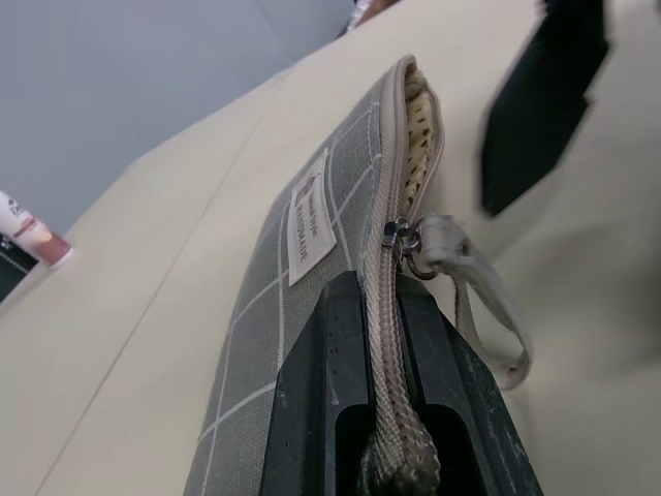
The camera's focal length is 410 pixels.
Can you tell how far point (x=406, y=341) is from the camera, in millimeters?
Roughly 69mm.

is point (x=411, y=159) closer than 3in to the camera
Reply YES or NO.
NO.

